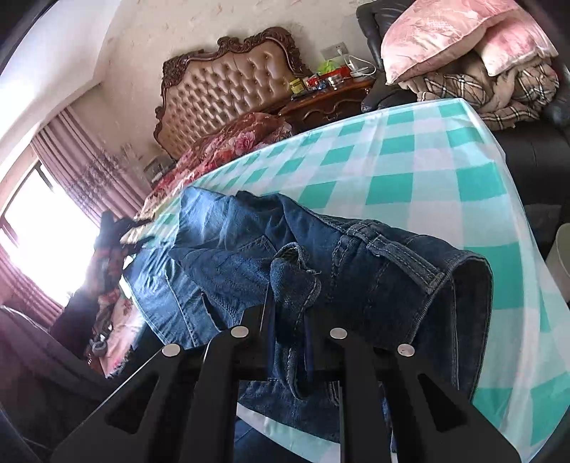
Input: Less than 20 cm between the lens and the point at (365, 300)? Yes or no?
Output: yes
Input: Which is closer: the point at (420, 302), the point at (437, 197)?
Output: It looks like the point at (420, 302) is nearer.
Input: Please determine whether the point at (363, 127) is closer to the camera than the point at (462, 194). Yes or no?
Output: no
